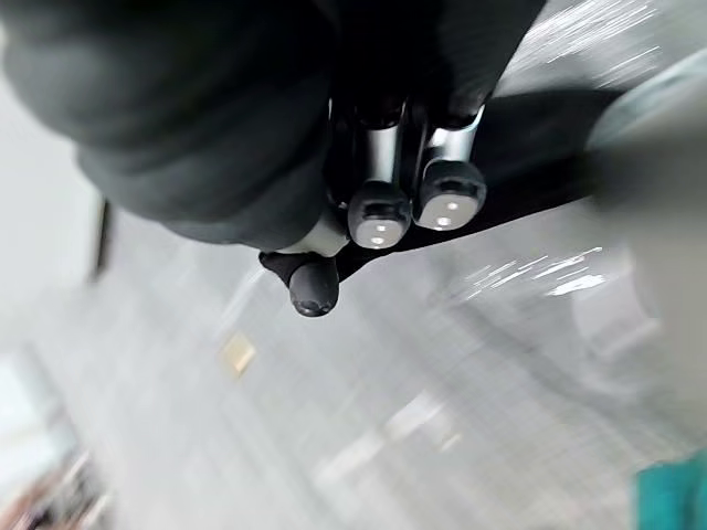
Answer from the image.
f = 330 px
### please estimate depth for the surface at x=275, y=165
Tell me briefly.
Maybe 2.7 inches.

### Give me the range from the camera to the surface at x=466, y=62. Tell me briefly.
Around 2.9 inches.

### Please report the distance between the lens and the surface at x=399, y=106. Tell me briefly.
Depth: 3.2 inches.

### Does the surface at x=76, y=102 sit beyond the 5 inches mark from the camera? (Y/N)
N.

